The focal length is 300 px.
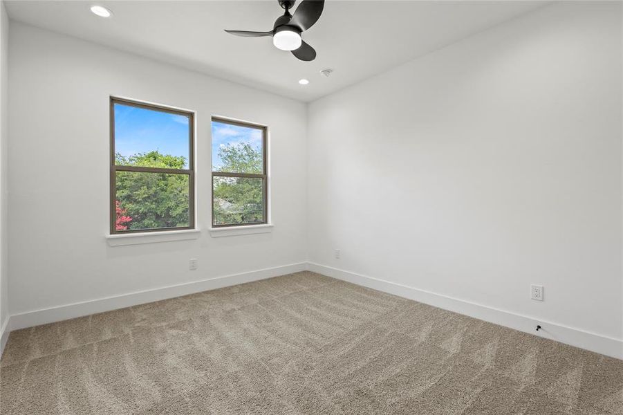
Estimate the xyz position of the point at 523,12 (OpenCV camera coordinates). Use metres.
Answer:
(1.81, -1.66, 2.58)

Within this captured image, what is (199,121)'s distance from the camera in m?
3.77

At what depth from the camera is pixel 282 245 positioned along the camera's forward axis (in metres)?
4.61

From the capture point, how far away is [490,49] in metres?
2.82

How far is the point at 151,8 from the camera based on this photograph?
251 centimetres

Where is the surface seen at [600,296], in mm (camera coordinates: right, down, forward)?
(2182, 671, 2285)

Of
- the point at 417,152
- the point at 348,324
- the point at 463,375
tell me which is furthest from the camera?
the point at 417,152

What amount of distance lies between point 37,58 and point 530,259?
4.75m

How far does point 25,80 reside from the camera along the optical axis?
2.71 meters

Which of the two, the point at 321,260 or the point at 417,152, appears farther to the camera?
the point at 321,260

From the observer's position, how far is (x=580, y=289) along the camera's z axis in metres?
2.37

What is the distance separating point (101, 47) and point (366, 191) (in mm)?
3331

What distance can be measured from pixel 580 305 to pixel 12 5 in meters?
5.13

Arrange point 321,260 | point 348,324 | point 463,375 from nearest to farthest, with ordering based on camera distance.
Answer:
point 463,375, point 348,324, point 321,260

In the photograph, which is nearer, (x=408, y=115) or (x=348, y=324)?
(x=348, y=324)

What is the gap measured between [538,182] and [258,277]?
3409mm

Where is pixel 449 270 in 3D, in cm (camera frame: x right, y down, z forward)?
(144, 66, 317)

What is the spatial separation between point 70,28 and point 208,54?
121cm

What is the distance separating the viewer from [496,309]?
2.81 meters

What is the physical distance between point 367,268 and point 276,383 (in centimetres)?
232

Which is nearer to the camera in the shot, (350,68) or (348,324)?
(348,324)

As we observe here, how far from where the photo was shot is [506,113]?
2.72 meters

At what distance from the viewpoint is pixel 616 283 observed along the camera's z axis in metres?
2.22
